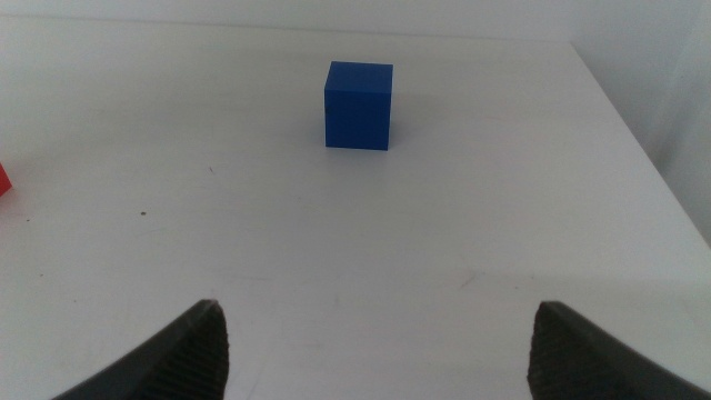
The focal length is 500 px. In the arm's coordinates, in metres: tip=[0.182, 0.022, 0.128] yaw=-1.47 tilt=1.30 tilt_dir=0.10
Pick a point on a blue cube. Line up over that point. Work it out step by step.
Blue cube: at (360, 105)
Where the gripper would land: below the picture
Offset right in the picture ≈ -0.003 m
Offset up in the picture ≈ 0.276 m
Picture right, in the arm's axes = (cos(yaw), sin(yaw)) = (cos(-1.47), sin(-1.47)) = (0.101, -0.995)
Picture up, in the arm's axes = (-sin(yaw), cos(yaw)) = (0.995, 0.101)
Move = offset right × picture right + offset up × picture up = -0.003 × (0.101, -0.995) + 0.276 × (0.995, 0.101) = (0.274, 0.031) m
Goal = tip + move = (0.182, 0.022) + (0.274, 0.031) = (0.456, 0.053) m
Distance to move = √(0.274² + 0.031²) = 0.276 m
Lined up before moving (within 0.02 m)? 0.276 ≥ 0.02, so no
